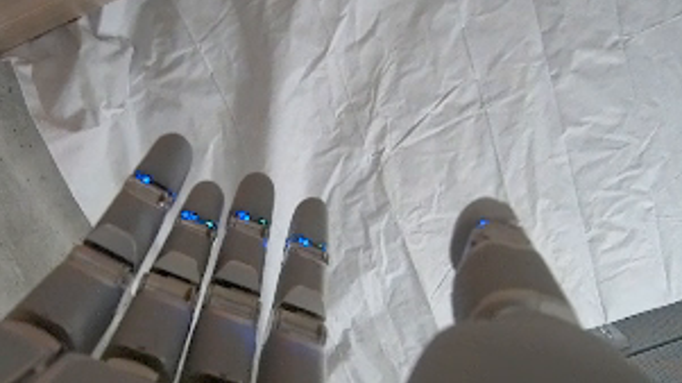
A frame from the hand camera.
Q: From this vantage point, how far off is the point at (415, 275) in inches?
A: Approximately 38.6 in
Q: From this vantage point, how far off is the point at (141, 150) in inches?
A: Approximately 33.7 in
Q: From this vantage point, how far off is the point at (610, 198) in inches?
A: Approximately 38.6 in
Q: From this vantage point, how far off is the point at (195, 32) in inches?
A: Approximately 33.0 in
